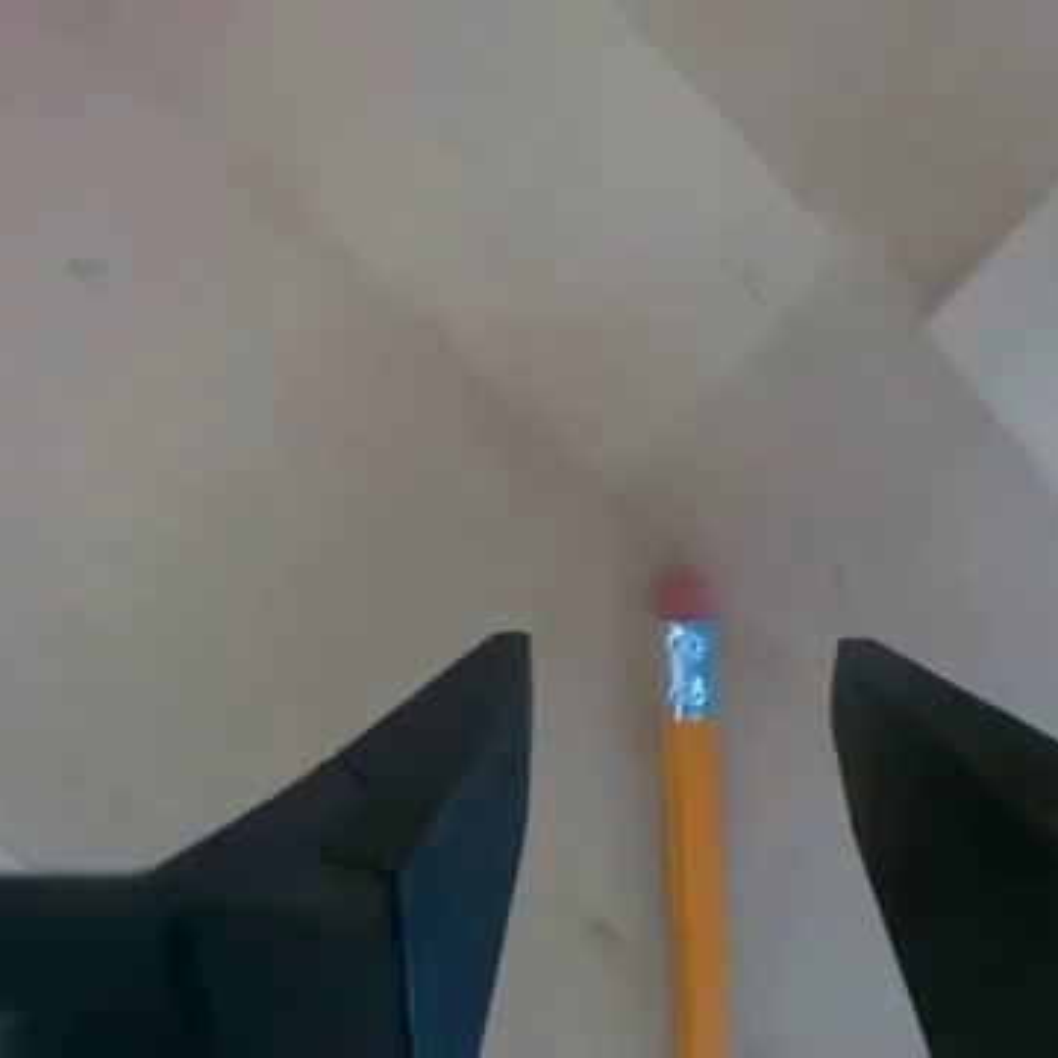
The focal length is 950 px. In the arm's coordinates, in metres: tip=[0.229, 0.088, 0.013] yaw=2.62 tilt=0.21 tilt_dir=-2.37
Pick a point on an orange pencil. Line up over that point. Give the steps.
Orange pencil: pixel (695, 853)
Where the gripper would land: (664, 634)
Offset right in the image ≈ 0.004 m
Offset up in the image ≈ -0.031 m
Image right, in the arm's axes = (cos(yaw), sin(yaw)) = (cos(2.62), sin(2.62)) = (-0.867, 0.498)
Image up, in the arm's axes = (-sin(yaw), cos(yaw)) = (-0.498, -0.867)
Move = offset right * image right + offset up * image up = 0.004 * (-0.867, 0.498) + (-0.031) * (-0.498, -0.867) = (0.012, 0.029) m
Goal = tip + move = (0.229, 0.088) + (0.012, 0.029) = (0.241, 0.117) m
Length of the move = sqrt(0.012^2 + 0.029^2) = 0.031 m
Lined up already (within 0.02 m)? 0.031 >= 0.02, so no
